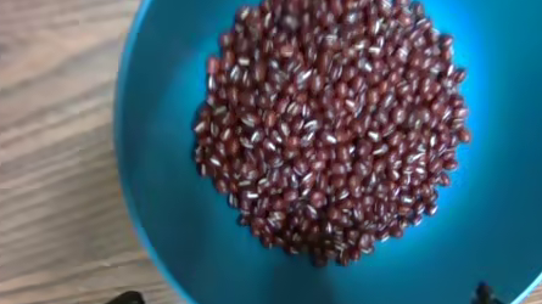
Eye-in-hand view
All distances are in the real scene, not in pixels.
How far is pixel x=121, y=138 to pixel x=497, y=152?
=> 17 cm
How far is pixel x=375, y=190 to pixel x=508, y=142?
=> 7 cm
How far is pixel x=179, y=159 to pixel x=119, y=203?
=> 6 cm
